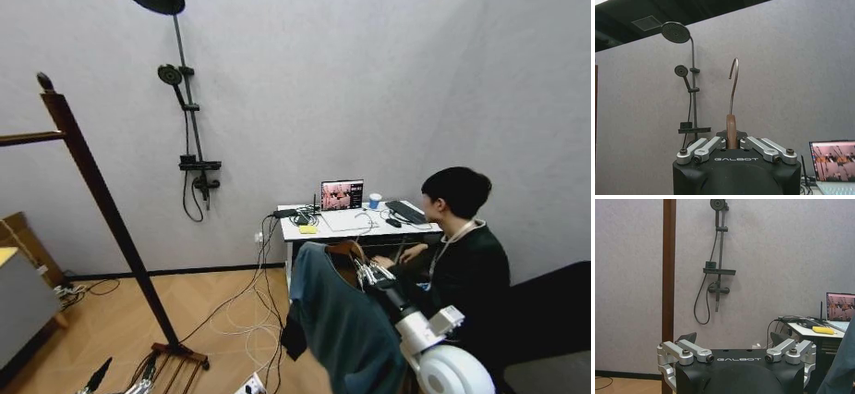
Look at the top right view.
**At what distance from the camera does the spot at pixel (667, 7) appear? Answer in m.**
3.12

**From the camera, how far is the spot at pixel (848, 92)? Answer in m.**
1.11

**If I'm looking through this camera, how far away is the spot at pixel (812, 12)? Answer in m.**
1.25

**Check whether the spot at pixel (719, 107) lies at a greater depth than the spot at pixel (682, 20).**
no

